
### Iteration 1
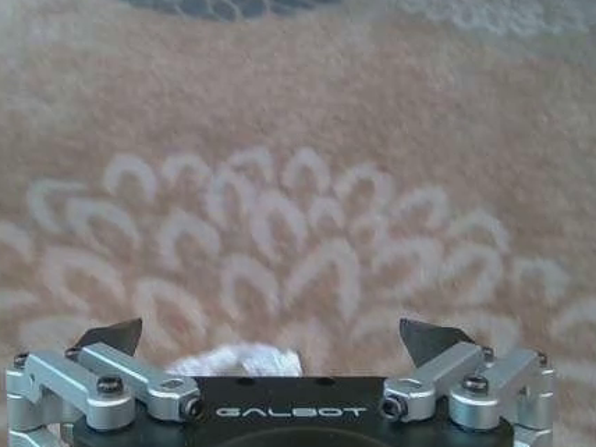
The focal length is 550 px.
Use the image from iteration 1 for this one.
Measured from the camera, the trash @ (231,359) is 11 inches away.

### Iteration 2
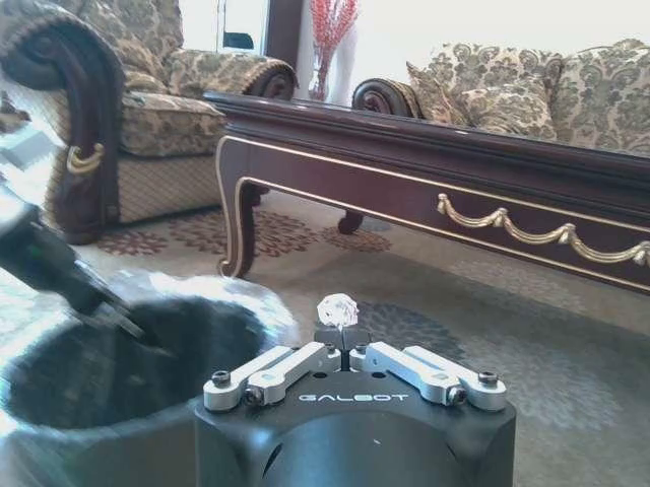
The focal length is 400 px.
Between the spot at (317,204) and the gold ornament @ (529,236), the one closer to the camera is the gold ornament @ (529,236).
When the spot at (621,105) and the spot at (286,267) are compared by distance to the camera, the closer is the spot at (286,267).
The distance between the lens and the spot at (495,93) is 82 inches.

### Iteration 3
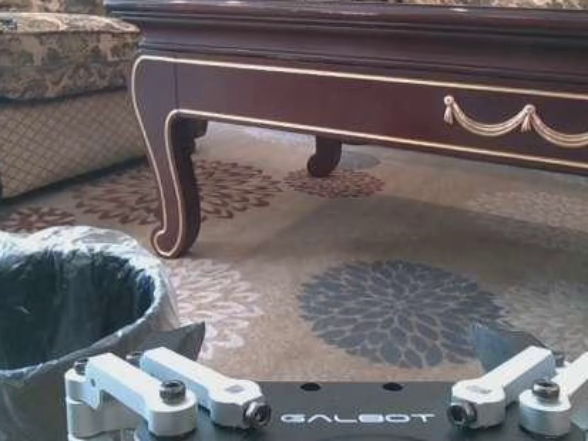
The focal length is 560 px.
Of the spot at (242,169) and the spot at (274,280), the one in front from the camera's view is the spot at (274,280).

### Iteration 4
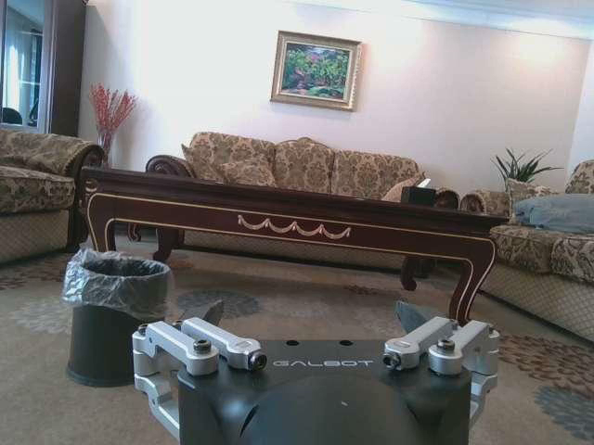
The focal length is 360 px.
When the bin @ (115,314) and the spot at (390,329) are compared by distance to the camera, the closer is the bin @ (115,314).
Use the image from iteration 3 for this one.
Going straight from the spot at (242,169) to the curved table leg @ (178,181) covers 27 inches.
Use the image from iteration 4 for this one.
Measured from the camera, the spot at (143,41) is 133 inches away.
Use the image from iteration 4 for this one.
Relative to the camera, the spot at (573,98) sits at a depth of 139 inches.
